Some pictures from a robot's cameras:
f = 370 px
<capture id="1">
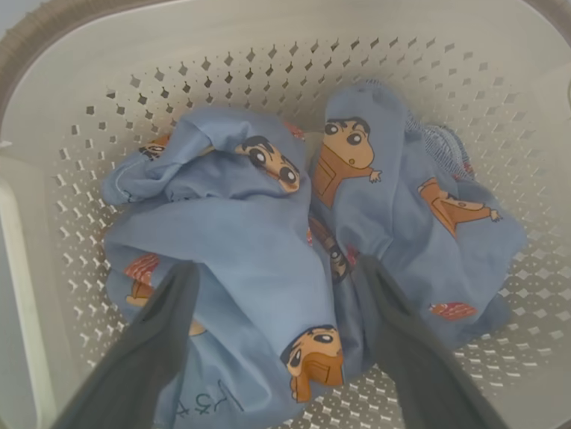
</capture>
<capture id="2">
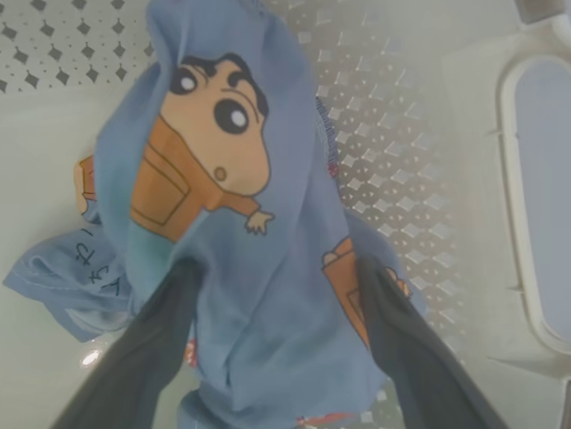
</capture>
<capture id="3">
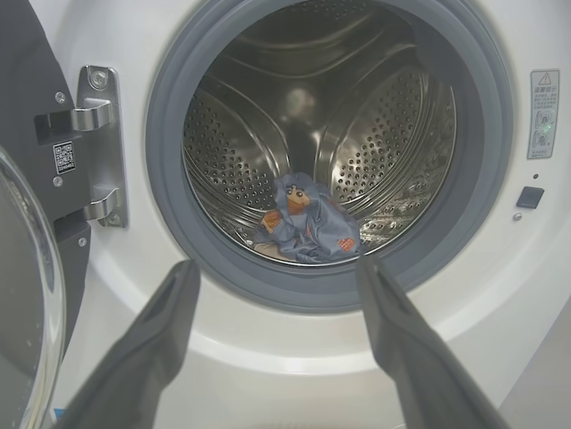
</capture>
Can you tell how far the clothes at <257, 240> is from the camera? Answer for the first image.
170 millimetres
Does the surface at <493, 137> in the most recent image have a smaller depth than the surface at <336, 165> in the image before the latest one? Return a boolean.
false
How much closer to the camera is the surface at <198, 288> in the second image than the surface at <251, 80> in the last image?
523 millimetres
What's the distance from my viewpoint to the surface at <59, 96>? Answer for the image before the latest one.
165 millimetres
